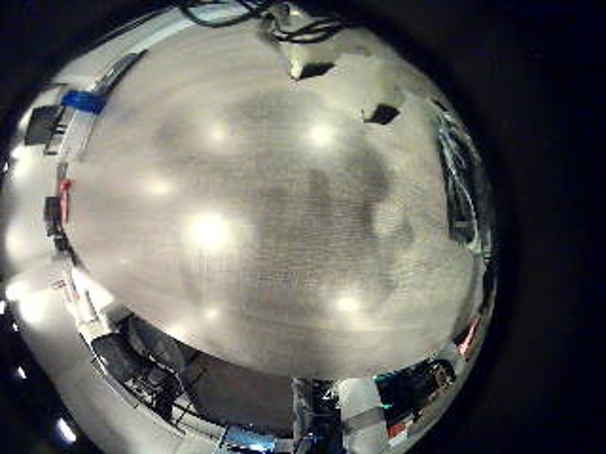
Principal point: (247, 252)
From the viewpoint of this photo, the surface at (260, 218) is 128 mm away.
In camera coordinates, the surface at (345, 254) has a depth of 113 mm.
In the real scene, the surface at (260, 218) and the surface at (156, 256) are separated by 147 mm, point to point.
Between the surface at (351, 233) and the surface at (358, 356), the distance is 164 mm.
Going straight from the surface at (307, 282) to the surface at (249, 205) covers 92 mm.
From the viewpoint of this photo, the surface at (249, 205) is 128 mm away.
